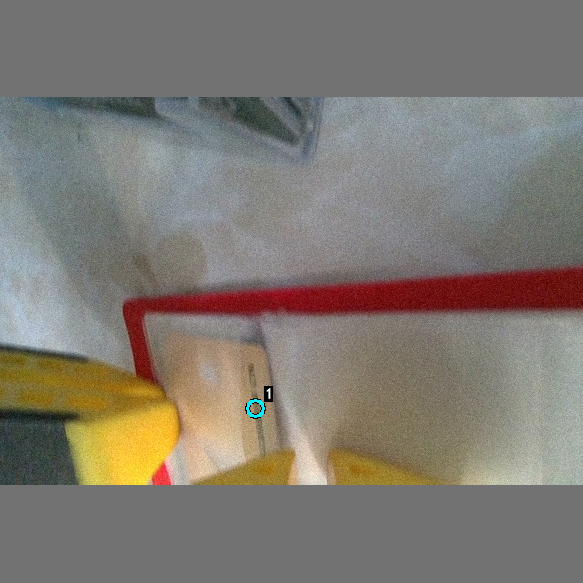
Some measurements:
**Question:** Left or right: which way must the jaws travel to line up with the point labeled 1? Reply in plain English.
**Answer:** The point labeled 1? left.

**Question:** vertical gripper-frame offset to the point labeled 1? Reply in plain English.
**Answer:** Looks like 0.8 centimeters up.

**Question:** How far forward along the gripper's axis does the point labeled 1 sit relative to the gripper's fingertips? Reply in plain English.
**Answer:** 1.4 centimeters more.

